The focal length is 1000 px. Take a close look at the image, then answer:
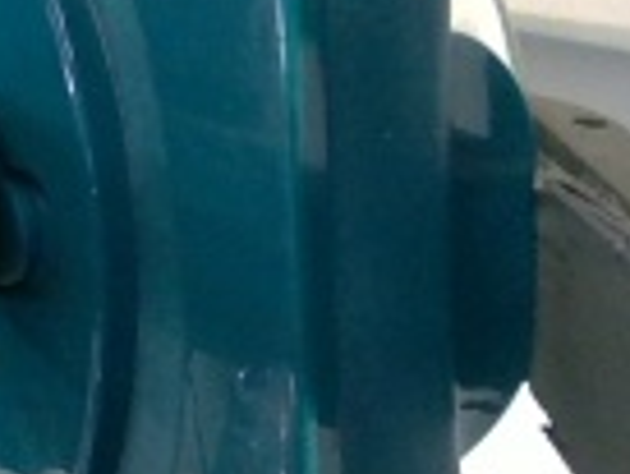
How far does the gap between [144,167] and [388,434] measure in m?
0.027

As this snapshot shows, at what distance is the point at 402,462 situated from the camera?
0.076m

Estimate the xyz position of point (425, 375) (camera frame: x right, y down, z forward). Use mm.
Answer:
(8, 10, 76)

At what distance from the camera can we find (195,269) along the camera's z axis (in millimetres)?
76

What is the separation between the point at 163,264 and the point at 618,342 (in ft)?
0.115

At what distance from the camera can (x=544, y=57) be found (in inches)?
12.36

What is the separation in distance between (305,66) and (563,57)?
259 millimetres

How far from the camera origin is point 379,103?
0.071m

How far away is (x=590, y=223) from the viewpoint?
8.4 cm

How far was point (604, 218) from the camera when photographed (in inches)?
3.28

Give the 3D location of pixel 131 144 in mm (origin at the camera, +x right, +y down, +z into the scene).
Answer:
(-15, -7, 79)

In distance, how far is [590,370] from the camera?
8.6cm

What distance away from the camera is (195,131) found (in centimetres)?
7.3

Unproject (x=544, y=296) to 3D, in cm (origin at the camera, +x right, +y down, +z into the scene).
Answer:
(1.9, 0.5, 9.1)

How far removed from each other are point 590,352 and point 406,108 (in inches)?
1.06

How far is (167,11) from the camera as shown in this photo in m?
0.073
